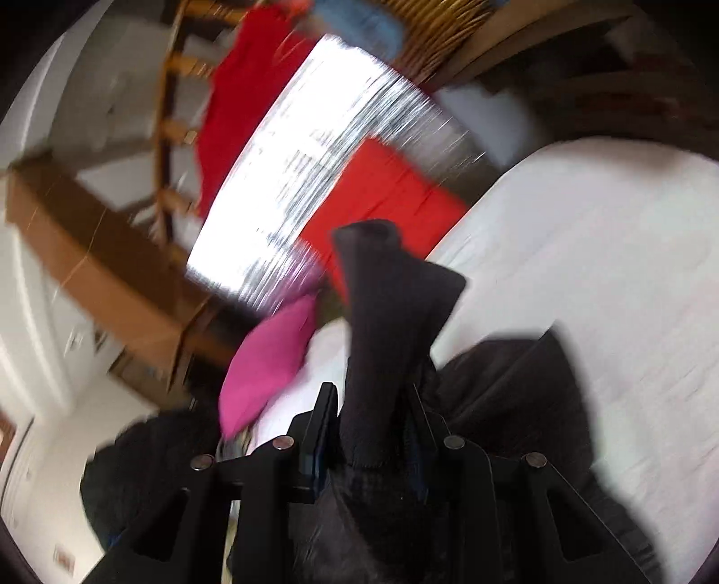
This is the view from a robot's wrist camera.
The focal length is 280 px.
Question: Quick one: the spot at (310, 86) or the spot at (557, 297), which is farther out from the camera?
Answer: the spot at (310, 86)

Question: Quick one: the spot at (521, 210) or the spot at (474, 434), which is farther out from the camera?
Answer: the spot at (521, 210)

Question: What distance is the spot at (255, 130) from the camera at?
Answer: 25.4 inches

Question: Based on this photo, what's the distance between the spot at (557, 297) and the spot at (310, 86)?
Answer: 31.2 inches

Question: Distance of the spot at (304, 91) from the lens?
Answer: 22.7 inches

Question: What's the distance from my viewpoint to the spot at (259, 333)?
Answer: 29.2 inches

